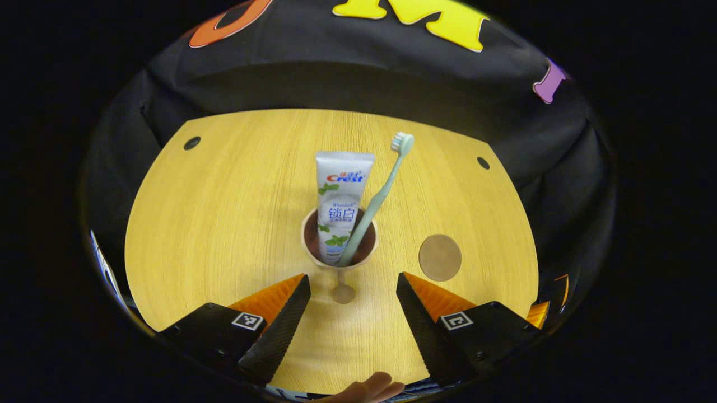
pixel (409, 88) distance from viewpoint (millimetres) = 331
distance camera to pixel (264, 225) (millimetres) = 252
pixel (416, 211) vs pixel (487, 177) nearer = pixel (416, 211)
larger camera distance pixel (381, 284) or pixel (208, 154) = pixel (208, 154)
